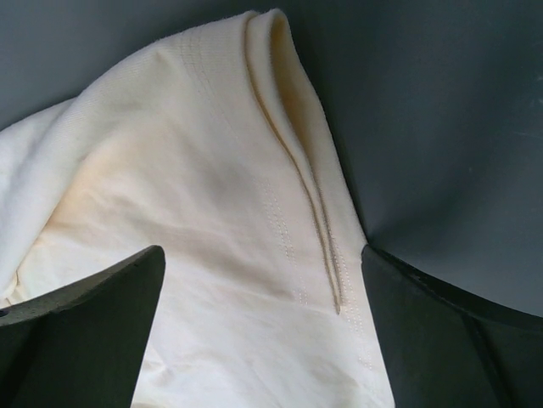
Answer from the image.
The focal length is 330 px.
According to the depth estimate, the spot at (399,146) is 11.6 centimetres from the camera.
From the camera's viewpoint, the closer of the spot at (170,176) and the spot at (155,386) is the spot at (170,176).
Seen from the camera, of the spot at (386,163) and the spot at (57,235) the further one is the spot at (57,235).
